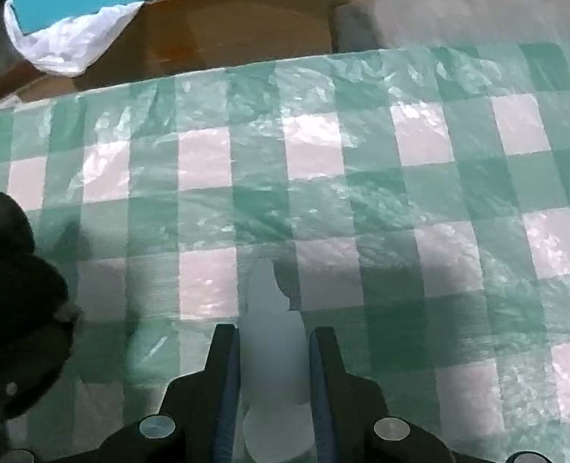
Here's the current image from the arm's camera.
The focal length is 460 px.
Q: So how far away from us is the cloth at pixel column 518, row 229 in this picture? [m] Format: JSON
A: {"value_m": 0.216}
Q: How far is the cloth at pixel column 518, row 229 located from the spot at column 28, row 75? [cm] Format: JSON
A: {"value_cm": 75.9}
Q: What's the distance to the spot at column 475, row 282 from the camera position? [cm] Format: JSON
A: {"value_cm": 21.1}
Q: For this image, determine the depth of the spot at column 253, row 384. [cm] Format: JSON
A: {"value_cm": 12.0}
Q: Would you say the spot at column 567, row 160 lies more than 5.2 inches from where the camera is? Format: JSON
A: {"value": true}
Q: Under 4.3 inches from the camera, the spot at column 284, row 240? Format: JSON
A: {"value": false}
